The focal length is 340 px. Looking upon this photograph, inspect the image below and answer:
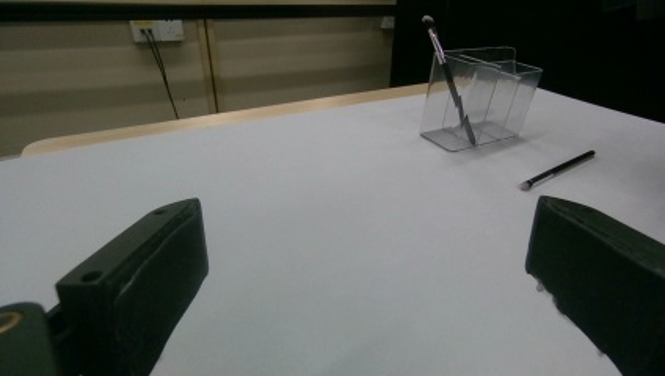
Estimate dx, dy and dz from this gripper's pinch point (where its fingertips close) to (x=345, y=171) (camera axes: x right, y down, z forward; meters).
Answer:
(0.003, -0.025, 0.232)

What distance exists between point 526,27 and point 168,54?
1.243 metres

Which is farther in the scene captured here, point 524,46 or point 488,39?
point 488,39

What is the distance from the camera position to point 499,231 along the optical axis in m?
0.276

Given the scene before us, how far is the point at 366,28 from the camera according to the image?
5.651 feet

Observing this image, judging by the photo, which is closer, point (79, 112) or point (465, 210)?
point (465, 210)

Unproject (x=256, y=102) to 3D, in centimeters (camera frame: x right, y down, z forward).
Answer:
(-36.2, -40.7, 161.0)

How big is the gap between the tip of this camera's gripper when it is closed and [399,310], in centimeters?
11.8

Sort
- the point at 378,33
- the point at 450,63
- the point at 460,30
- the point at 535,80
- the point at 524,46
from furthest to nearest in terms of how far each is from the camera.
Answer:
the point at 378,33 → the point at 460,30 → the point at 524,46 → the point at 535,80 → the point at 450,63

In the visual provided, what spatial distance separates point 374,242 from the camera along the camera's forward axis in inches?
10.17

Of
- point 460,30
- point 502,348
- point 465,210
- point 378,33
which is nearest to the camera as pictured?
point 502,348

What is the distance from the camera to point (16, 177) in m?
0.308

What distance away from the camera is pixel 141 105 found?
4.388 ft

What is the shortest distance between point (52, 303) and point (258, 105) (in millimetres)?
1511

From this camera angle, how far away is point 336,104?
57.7 cm

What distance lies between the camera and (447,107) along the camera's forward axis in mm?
379

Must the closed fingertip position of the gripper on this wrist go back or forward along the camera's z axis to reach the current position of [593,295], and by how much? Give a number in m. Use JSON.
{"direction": "back", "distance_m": 0.040}

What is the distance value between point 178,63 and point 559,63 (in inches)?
51.65

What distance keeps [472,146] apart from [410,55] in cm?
111.4

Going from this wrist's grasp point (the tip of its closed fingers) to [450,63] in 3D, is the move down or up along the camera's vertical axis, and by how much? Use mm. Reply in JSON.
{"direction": "up", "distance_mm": 140}

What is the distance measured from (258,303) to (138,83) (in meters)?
1.377

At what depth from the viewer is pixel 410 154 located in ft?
1.259

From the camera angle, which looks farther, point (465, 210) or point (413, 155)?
point (413, 155)

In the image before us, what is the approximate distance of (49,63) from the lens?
112.2 cm

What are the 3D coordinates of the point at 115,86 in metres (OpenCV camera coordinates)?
(-0.811, -0.379, 1.258)

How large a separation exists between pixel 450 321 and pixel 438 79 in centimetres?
27.2

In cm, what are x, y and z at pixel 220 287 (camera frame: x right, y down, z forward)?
(-7.1, 6.3, 21.5)
